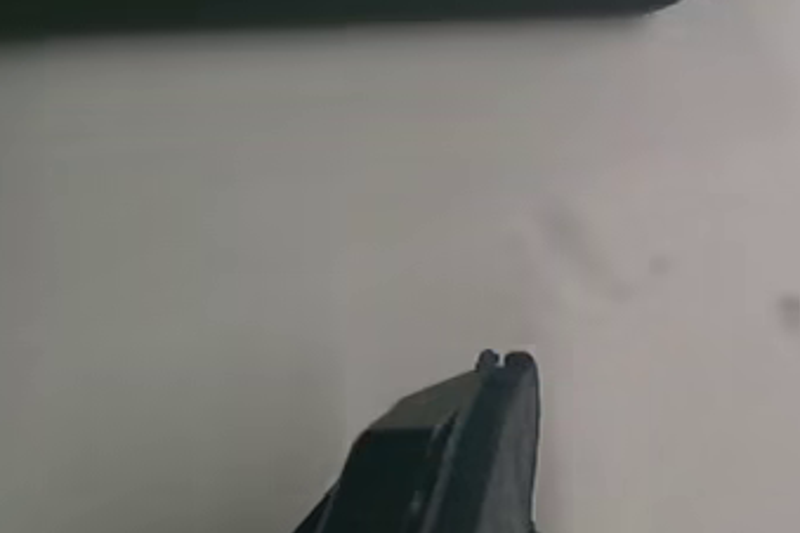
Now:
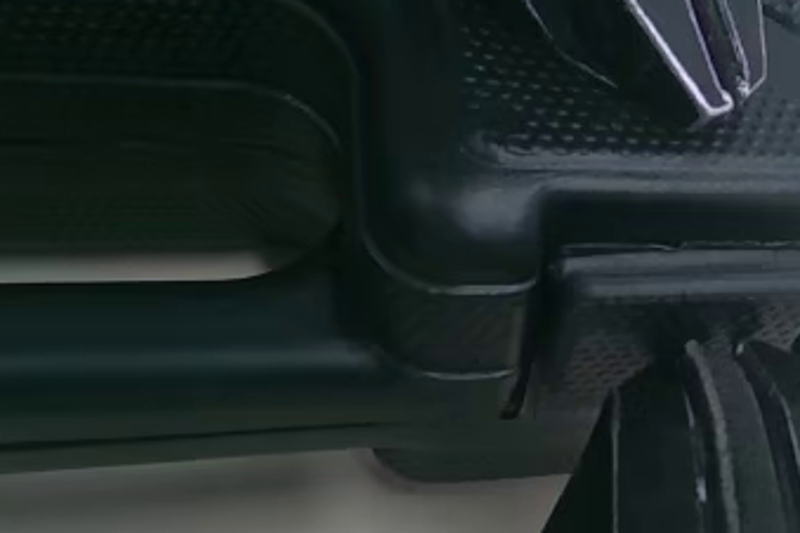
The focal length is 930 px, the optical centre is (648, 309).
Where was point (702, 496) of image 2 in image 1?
on the gripper
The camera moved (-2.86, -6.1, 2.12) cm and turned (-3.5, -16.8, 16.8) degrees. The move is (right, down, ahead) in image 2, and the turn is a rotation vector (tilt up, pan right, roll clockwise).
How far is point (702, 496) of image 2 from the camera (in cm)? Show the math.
Match in image 1: it moves with the camera, so can't triangulate
Depth ≈ 6.7 cm
